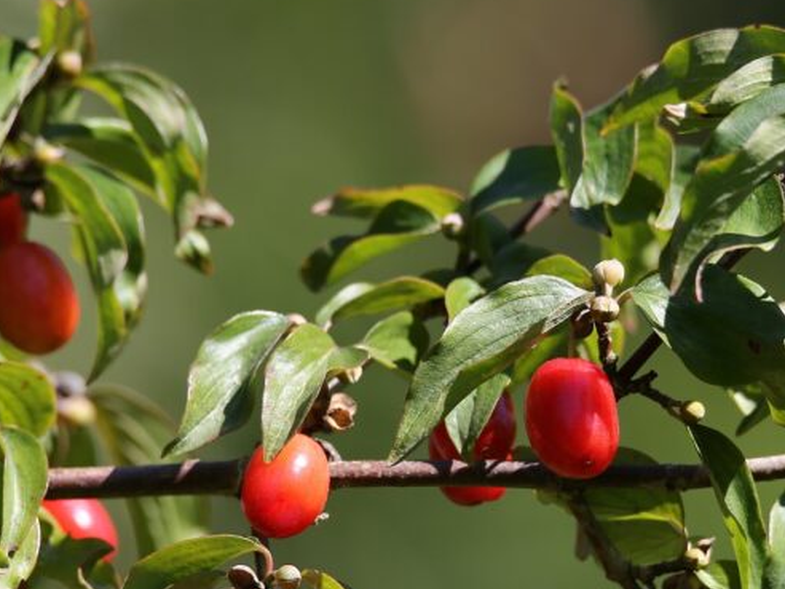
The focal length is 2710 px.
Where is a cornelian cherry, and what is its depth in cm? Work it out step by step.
Location: (571, 417)
Edges: (560, 358), (584, 476)
Size in the image = sqrt((584 - 560)^2 + (476 - 358)^2) = 120 px
Actual size ≈ 1.7 cm
Distance from the camera = focal length * actual size / size in the image = 2710 * 1.7 / 120 = 38.4 cm
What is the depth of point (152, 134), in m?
0.434
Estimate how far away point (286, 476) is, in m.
0.380
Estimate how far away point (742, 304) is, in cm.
37.5
